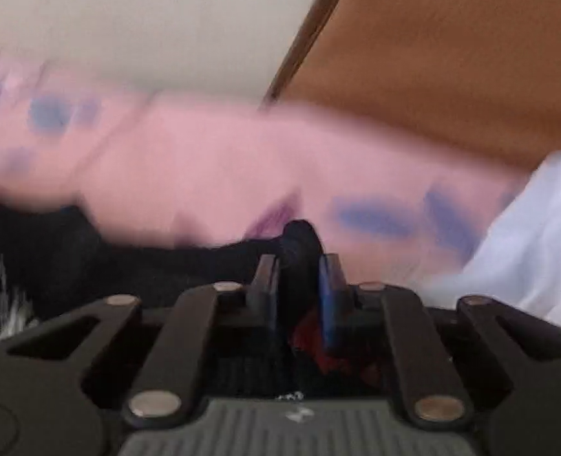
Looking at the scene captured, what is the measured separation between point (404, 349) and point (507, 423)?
0.077ft

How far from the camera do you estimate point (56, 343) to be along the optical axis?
0.257 feet

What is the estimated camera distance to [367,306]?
10.0 cm

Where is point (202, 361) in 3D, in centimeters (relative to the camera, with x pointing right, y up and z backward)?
(-1.2, -2.1, -7.3)

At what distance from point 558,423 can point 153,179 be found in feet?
0.69

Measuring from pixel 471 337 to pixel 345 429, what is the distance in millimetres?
35

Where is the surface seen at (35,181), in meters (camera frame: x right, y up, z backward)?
(-0.134, 0.022, -0.238)

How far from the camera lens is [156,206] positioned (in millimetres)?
231

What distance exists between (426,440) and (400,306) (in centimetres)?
4.1

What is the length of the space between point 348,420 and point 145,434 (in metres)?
0.03

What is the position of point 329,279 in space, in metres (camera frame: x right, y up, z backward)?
(0.011, -0.012, -0.113)

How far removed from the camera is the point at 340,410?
0.199ft

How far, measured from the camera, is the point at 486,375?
0.07 m

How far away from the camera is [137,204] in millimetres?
233

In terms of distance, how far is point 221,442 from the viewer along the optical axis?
5.5 centimetres

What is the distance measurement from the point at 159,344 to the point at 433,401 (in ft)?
0.15

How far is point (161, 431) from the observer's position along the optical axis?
0.188 ft

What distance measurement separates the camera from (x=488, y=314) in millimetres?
85
